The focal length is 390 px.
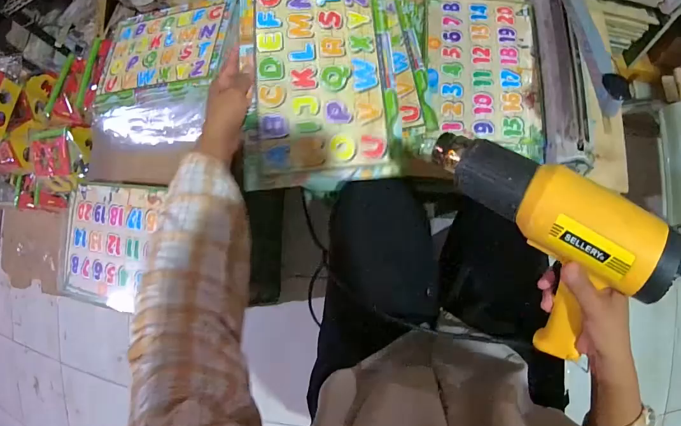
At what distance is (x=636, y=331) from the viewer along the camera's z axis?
0.805 meters

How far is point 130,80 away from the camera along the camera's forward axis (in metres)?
0.672

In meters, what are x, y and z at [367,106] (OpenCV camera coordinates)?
(0.033, -0.140, 0.504)

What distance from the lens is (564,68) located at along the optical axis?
535 millimetres

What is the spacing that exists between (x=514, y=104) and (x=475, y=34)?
15.6cm

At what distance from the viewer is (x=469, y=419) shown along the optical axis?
0.309 metres

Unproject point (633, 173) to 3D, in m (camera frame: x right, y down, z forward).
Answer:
(1.369, -0.193, 1.459)

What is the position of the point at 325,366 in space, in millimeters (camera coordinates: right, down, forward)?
(-25, 222, 538)

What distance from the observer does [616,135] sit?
0.570m

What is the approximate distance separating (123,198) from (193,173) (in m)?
0.325

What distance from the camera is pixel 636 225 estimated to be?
9.34 inches

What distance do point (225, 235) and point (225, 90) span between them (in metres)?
0.169

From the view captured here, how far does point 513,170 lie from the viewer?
0.297 m

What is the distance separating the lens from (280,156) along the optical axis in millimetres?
483

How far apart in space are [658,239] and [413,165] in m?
0.338

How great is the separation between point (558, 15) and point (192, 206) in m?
0.646

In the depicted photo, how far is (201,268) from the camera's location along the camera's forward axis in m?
0.376

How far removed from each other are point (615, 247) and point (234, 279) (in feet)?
1.212
